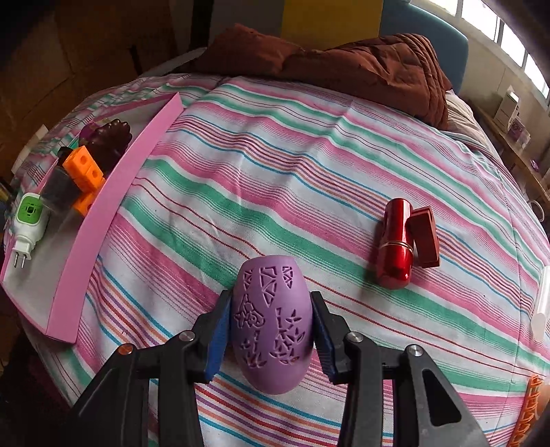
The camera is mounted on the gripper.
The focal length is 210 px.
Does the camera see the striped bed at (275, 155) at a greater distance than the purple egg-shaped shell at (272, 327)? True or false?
true
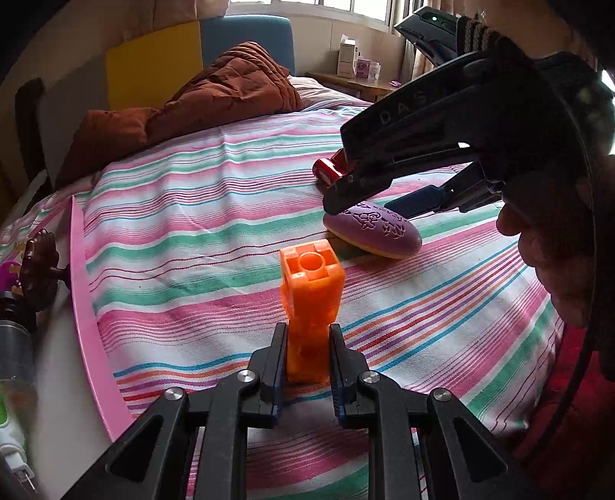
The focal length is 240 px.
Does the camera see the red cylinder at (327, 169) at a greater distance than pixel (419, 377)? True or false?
true
